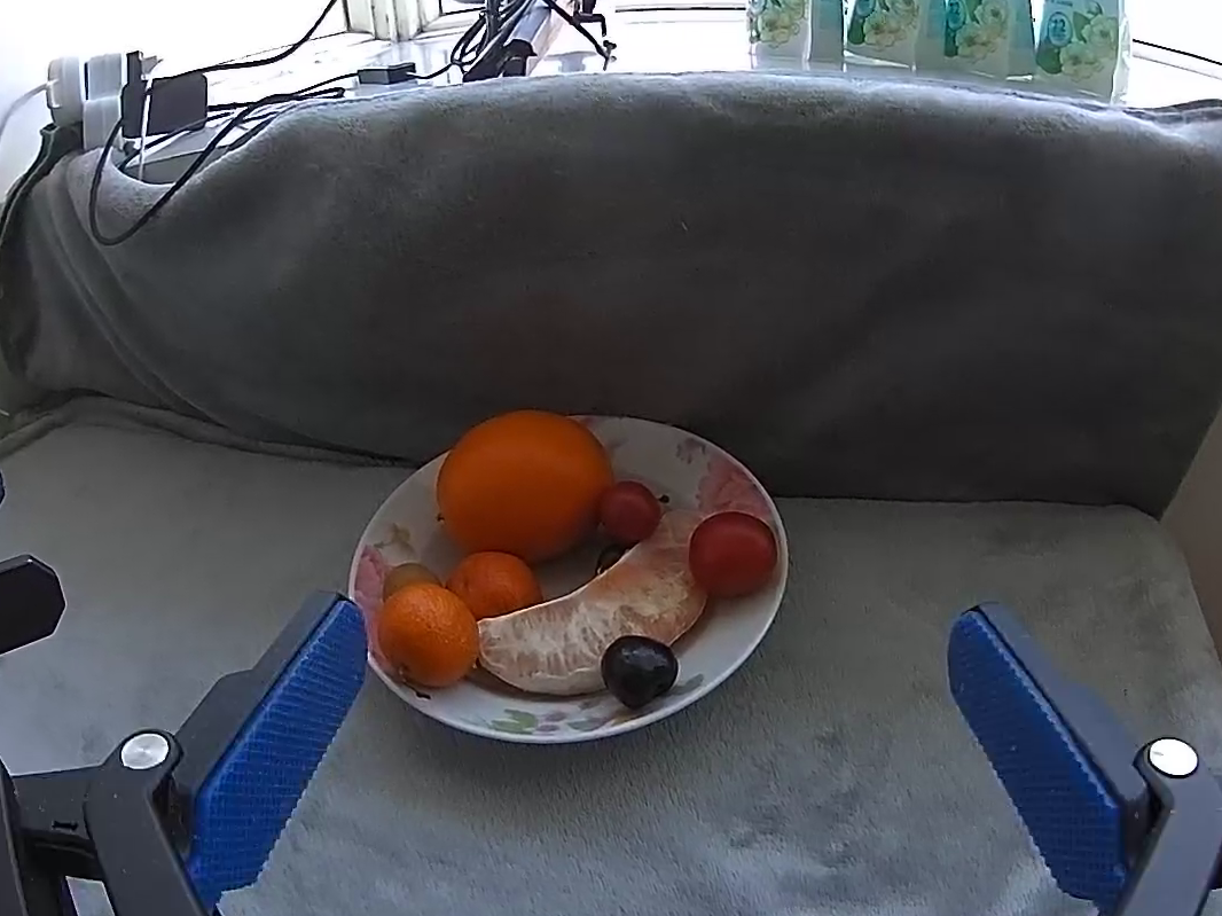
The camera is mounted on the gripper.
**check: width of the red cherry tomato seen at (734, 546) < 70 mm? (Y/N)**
Y

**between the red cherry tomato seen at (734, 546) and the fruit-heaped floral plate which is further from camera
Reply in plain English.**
The fruit-heaped floral plate, I'd say.

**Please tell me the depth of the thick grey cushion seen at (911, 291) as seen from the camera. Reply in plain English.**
Maybe 269 mm.

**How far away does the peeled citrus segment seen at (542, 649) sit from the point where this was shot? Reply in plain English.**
238 mm or so.

